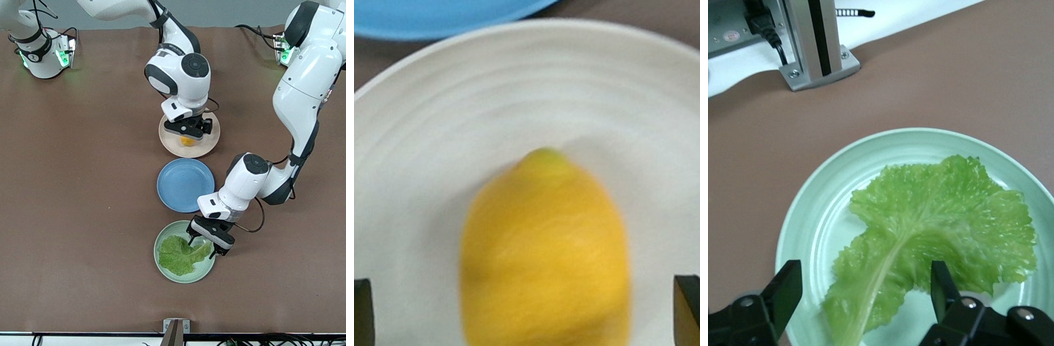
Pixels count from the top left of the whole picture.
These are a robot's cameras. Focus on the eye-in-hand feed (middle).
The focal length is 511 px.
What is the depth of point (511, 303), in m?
0.174
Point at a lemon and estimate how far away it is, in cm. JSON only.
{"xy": [544, 276], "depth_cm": 17.3}
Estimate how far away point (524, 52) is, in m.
0.182
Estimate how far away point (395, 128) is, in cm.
18.7
